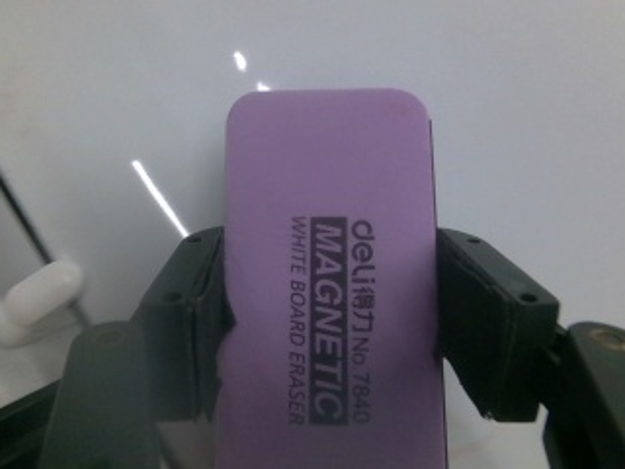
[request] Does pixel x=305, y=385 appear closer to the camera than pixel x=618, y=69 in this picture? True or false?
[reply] True
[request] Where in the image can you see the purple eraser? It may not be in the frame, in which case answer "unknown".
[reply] x=331, y=264
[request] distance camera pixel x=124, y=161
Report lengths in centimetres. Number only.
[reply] 12.7
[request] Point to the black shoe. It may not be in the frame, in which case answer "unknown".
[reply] unknown
